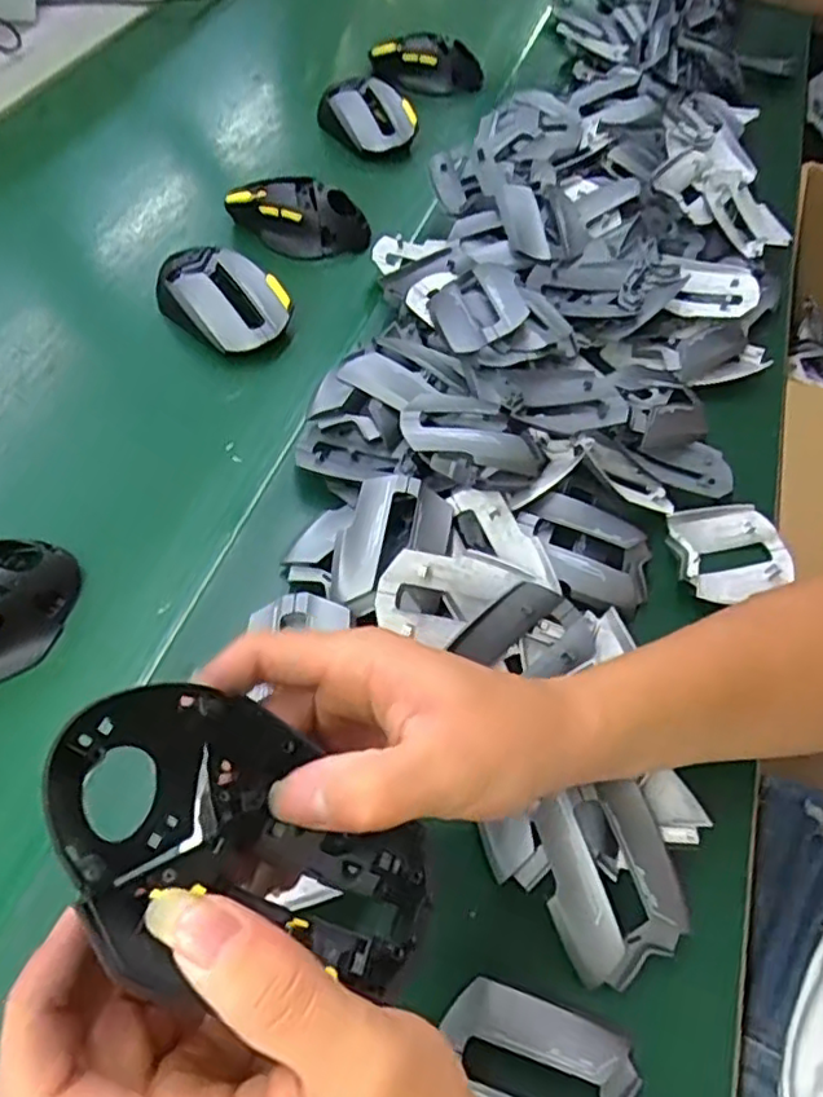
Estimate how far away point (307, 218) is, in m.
0.56
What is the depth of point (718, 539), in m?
0.43
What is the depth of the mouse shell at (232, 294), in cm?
51.2
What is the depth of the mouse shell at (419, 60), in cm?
75.0
